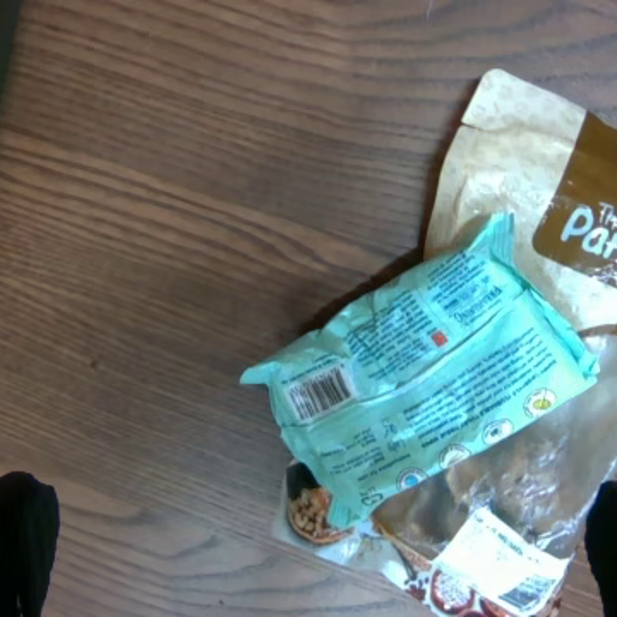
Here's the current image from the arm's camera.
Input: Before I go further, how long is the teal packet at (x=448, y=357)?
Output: 11.5cm
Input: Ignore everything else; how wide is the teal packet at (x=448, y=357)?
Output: 7.4cm
